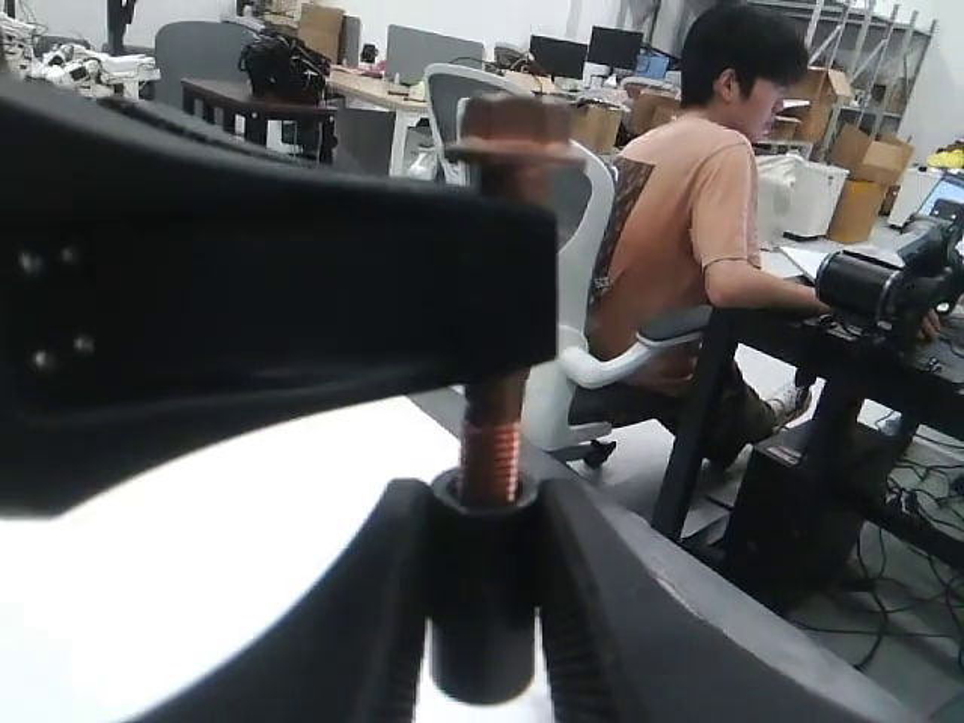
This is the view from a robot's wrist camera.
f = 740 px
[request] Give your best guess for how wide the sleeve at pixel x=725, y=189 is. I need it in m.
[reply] 0.110 metres, roughly.
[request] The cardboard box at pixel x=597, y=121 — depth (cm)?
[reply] Maybe 322.8 centimetres.
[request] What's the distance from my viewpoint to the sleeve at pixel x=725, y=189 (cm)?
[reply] The camera is 138.2 centimetres from the sleeve at pixel x=725, y=189.
